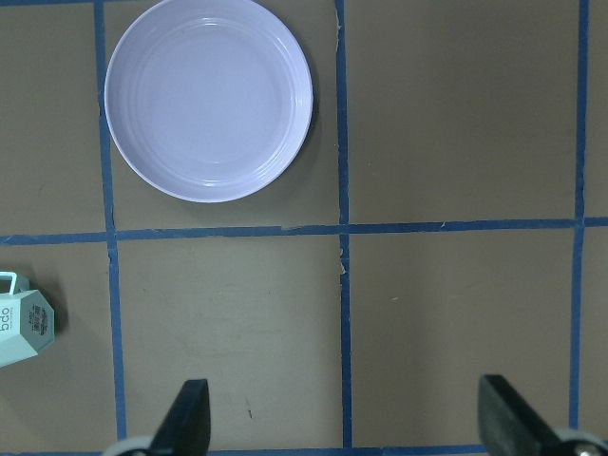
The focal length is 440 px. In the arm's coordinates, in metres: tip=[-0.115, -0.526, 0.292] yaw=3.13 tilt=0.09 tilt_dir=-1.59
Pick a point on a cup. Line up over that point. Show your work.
Cup: pixel (21, 328)
Where the gripper would land: (320, 278)
Offset right in the picture ≈ -0.281 m
Offset up in the picture ≈ -0.035 m
Picture right, in the arm's axes = (cos(yaw), sin(yaw)) = (cos(3.13), sin(3.13)) = (-1.000, 0.012)
Picture up, in the arm's axes = (-sin(yaw), cos(yaw)) = (-0.012, -1.000)
Move = offset right × picture right + offset up × picture up = -0.281 × (-1.000, 0.012) + (-0.035) × (-0.012, -1.000) = (0.281, 0.032) m
New position = tip + move = (-0.115, -0.526) + (0.281, 0.032) = (0.166, -0.494) m
Length of the move = √(0.281² + 0.032²) = 0.283 m
Lined up before moving (within 0.02 m)? 0.283 ≥ 0.02, so no
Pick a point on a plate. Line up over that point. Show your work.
Plate: pixel (209, 98)
Where the gripper would land: (320, 278)
Offset right in the picture ≈ -0.110 m
Offset up in the picture ≈ 0.187 m
Picture right, in the arm's axes = (cos(yaw), sin(yaw)) = (cos(3.13), sin(3.13)) = (-1.000, 0.012)
Picture up, in the arm's axes = (-sin(yaw), cos(yaw)) = (-0.012, -1.000)
Move = offset right × picture right + offset up × picture up = -0.110 × (-1.000, 0.012) + 0.187 × (-0.012, -1.000) = (0.108, -0.188) m
New position = tip + move = (-0.115, -0.526) + (0.108, -0.188) = (-0.007, -0.714) m
Length of the move = √(0.108² + (-0.188)²) = 0.217 m
Lined up before moving (within 0.02 m)? 0.217 ≥ 0.02, so no
